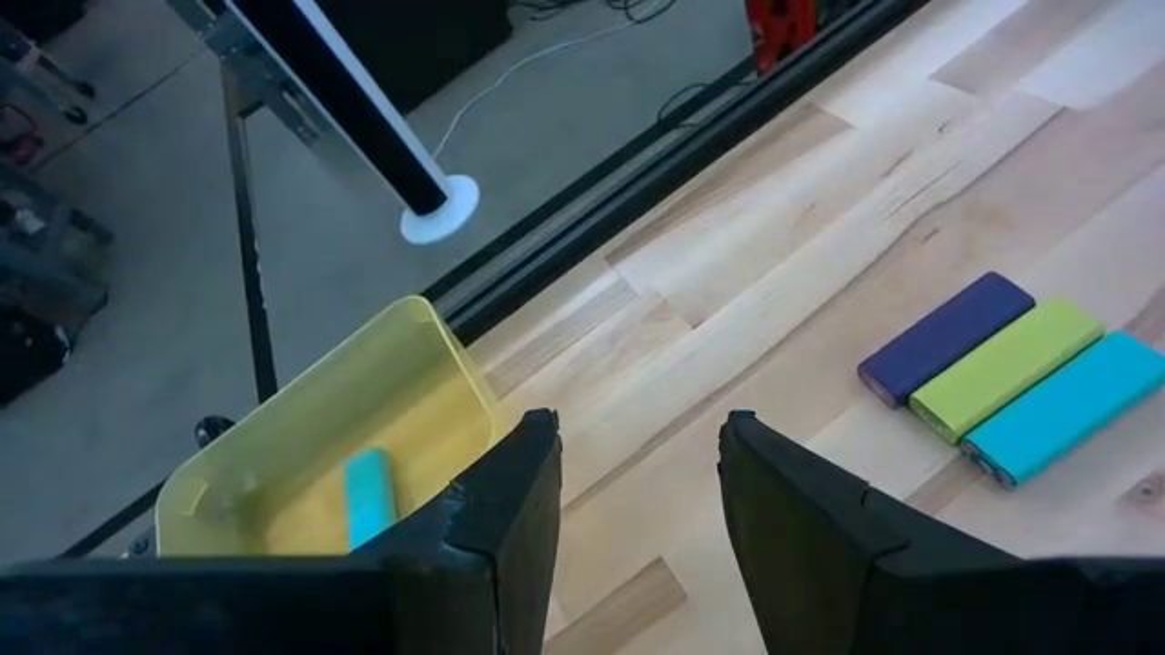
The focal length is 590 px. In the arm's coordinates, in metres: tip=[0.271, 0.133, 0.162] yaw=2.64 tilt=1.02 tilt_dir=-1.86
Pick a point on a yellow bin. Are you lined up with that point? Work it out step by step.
Yellow bin: pixel (292, 453)
Where the gripper would land if lowered straight down: (756, 618)
Gap right in the image ≈ -0.258 m
Gap up in the image ≈ 0.104 m
Image right, in the arm's axes = (cos(yaw), sin(yaw)) = (cos(2.64), sin(2.64)) = (-0.877, 0.481)
Image up, in the arm's axes = (-sin(yaw), cos(yaw)) = (-0.481, -0.877)
Move = gap right × image right + gap up × image up = -0.258 × (-0.877, 0.481) + 0.104 × (-0.481, -0.877) = (0.176, -0.215) m
New position = tip + move = (0.271, 0.133) + (0.176, -0.215) = (0.447, -0.082) m
Length of the move = √(0.176² + (-0.215)²) = 0.278 m
Lined up (within 0.02 m)? 0.278 ≥ 0.02, so no
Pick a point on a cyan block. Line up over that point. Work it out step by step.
Cyan block: pixel (366, 495)
Where the gripper would land if lowered straight down: (756, 618)
Gap right in the image ≈ -0.201 m
Gap up in the image ≈ 0.073 m
Image right, in the arm's axes = (cos(yaw), sin(yaw)) = (cos(2.64), sin(2.64)) = (-0.877, 0.481)
Image up, in the arm's axes = (-sin(yaw), cos(yaw)) = (-0.481, -0.877)
Move = gap right × image right + gap up × image up = -0.201 × (-0.877, 0.481) + 0.073 × (-0.481, -0.877) = (0.141, -0.161) m
New position = tip + move = (0.271, 0.133) + (0.141, -0.161) = (0.412, -0.028) m
Length of the move = √(0.141² + (-0.161)²) = 0.214 m
Lined up already (within 0.02 m)? 0.214 ≥ 0.02, so no
